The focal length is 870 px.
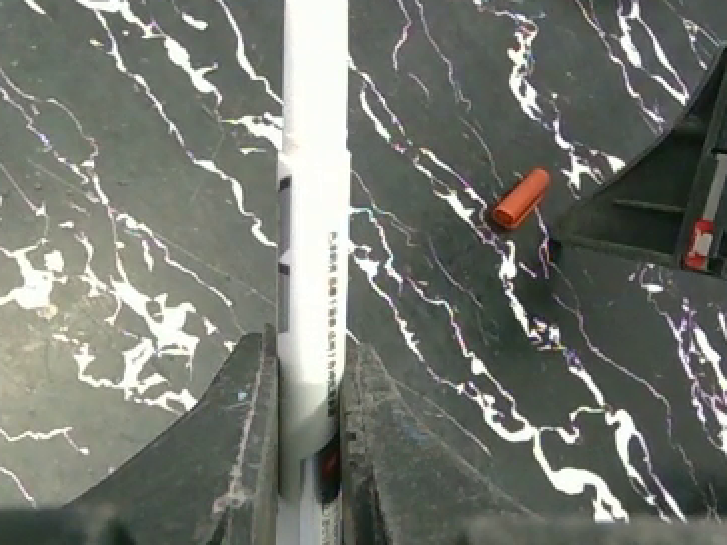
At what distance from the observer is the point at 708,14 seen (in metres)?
0.59

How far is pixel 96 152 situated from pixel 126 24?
62 millimetres

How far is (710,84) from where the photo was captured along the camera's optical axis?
0.38 m

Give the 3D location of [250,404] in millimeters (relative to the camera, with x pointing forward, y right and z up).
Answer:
(109, -14, -17)

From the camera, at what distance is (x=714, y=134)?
1.206 ft

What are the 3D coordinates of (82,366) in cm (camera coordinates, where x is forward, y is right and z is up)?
(30.6, -10.1, -3.4)

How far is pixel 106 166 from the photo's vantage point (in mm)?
333

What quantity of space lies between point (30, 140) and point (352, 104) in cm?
15.1

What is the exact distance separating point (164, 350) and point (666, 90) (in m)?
0.37

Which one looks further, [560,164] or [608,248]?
[560,164]

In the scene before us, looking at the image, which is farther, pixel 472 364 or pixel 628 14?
pixel 628 14

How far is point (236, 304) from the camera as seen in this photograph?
0.34 metres

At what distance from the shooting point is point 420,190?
1.357ft

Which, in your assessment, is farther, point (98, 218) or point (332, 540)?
point (98, 218)

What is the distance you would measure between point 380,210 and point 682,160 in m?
0.14

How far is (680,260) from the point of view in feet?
1.22

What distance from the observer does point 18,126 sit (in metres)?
0.32

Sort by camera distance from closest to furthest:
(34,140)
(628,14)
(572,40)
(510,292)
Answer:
1. (34,140)
2. (510,292)
3. (572,40)
4. (628,14)

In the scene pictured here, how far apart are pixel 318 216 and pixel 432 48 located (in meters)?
0.35

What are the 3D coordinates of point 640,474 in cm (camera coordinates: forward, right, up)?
(43.2, 13.5, -9.9)

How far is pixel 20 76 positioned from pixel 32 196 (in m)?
0.05

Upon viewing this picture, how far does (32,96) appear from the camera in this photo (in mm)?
326

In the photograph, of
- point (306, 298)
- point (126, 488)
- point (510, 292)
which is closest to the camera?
point (126, 488)
